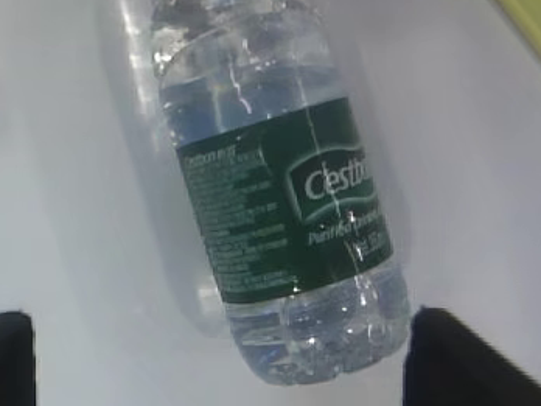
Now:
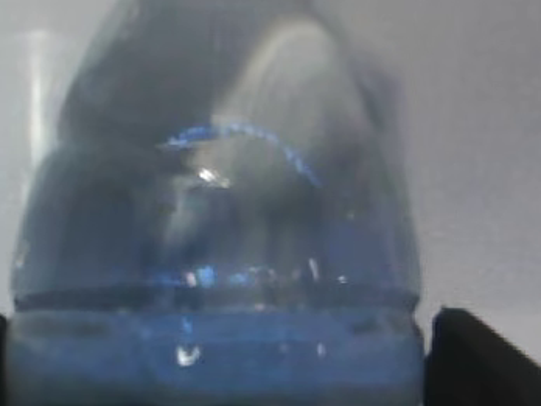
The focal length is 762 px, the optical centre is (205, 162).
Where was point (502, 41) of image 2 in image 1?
out of view
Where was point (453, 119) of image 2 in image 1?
out of view
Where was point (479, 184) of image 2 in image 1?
out of view
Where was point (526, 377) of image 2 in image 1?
on the gripper
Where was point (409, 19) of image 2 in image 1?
out of view
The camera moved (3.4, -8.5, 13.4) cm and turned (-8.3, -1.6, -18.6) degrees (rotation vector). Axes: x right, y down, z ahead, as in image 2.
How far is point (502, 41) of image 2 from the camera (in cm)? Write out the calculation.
Match in image 1: out of view, so can't triangulate
Depth by eye ~ 13.5 cm
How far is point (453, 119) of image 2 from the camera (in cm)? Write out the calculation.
Match in image 1: out of view, so can't triangulate
Depth by eye ~ 13.8 cm
